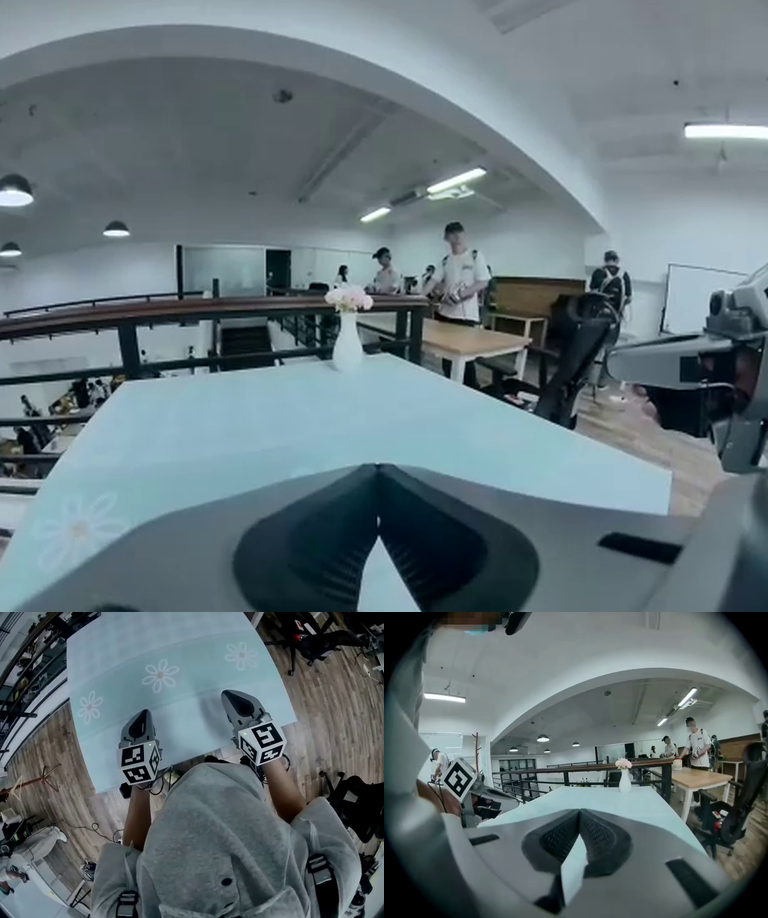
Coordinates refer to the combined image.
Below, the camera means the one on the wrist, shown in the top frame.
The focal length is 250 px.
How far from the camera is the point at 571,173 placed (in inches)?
85.59

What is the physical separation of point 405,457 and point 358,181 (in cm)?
550.4

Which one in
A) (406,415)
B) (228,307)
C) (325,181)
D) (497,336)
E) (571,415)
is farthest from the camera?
(325,181)

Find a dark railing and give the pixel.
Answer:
(94, 320)

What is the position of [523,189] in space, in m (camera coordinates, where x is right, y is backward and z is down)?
(2.598, -4.316, -2.249)

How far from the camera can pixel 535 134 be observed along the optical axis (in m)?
1.768

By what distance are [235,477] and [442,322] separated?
2.082m

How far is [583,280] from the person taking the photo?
10.882ft

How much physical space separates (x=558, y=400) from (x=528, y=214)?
422.3cm

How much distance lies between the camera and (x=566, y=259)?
3.620 meters

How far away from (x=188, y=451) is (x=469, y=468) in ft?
1.573

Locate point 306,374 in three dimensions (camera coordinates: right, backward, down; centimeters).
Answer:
(-24.5, -74.7, 21.2)

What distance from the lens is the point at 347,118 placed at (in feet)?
10.287

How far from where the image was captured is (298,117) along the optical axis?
3006 mm

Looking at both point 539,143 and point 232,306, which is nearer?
point 232,306

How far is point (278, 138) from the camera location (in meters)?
3.455

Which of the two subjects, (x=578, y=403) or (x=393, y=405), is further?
(x=578, y=403)

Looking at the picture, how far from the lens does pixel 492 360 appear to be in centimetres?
123.8
